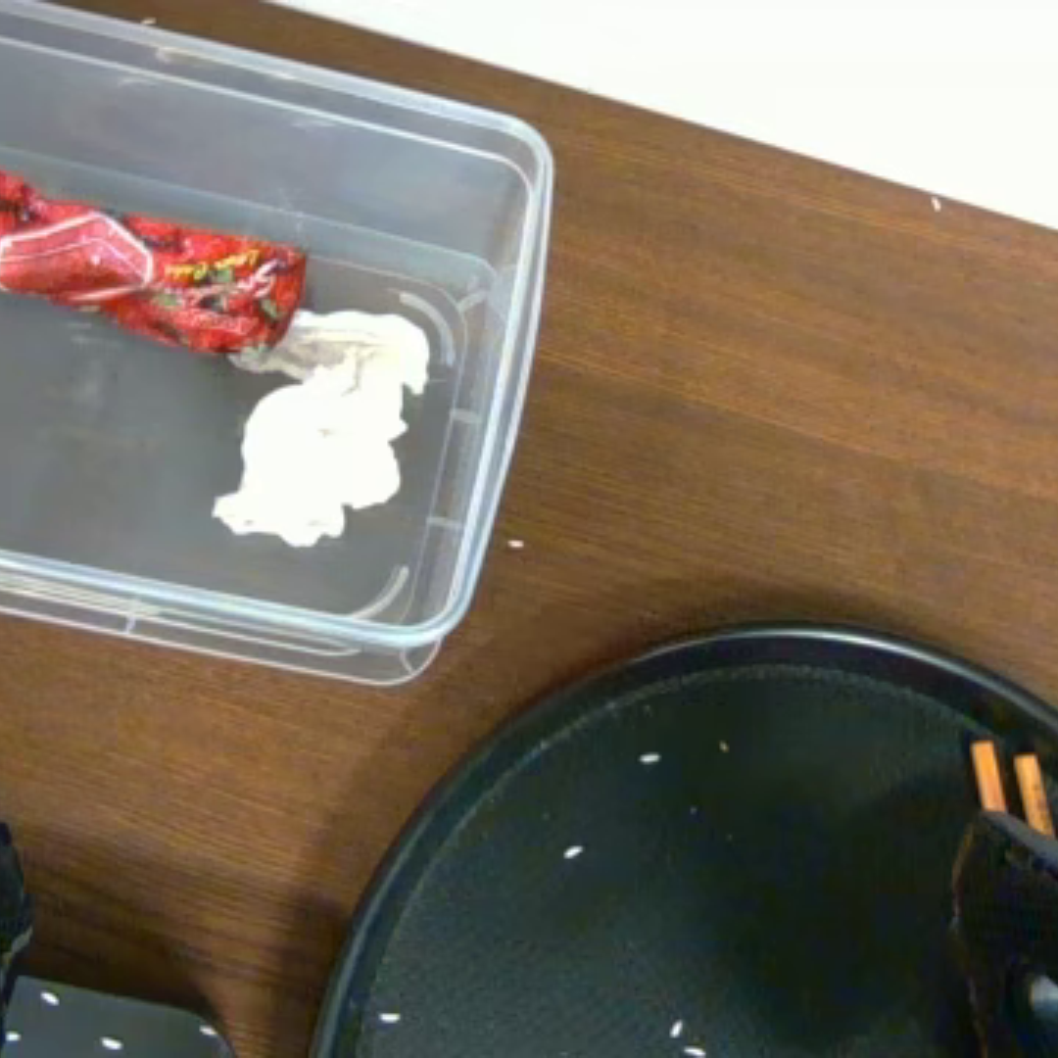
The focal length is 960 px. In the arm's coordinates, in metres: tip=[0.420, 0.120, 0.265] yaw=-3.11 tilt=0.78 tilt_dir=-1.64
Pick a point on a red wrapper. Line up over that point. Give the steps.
Red wrapper: pixel (195, 289)
Where the gripper would land: (417, 850)
Error right in the image ≈ -0.096 m
Error up in the image ≈ 0.211 m
Image right, in the arm's axes = (cos(yaw), sin(yaw)) = (cos(-3.11), sin(-3.11)) = (-1.000, -0.032)
Image up, in the arm's axes = (-sin(yaw), cos(yaw)) = (0.032, -1.000)
Move = error right × image right + error up × image up = -0.096 × (-1.000, -0.032) + 0.211 × (0.032, -1.000) = (0.103, -0.208) m
Goal = tip + move = (0.420, 0.120) + (0.103, -0.208) = (0.523, -0.088) m
Distance to move = √(0.103² + (-0.208)²) = 0.232 m
Lined up already (within 0.02 m)? 0.232 ≥ 0.02, so no
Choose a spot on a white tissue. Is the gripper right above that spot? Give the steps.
White tissue: pixel (354, 354)
Where the gripper would land: (417, 850)
Error right in the image ≈ -0.031 m
Error up in the image ≈ 0.183 m
Image right, in the arm's axes = (cos(yaw), sin(yaw)) = (cos(-3.11), sin(-3.11)) = (-1.000, -0.032)
Image up, in the arm's axes = (-sin(yaw), cos(yaw)) = (0.032, -1.000)
Move = error right × image right + error up × image up = -0.031 × (-1.000, -0.032) + 0.183 × (0.032, -1.000) = (0.037, -0.182) m
Goal = tip + move = (0.420, 0.120) + (0.037, -0.182) = (0.457, -0.062) m
Distance to move = √(0.037² + (-0.182)²) = 0.186 m
Lined up (within 0.02 m)? 0.186 ≥ 0.02, so no
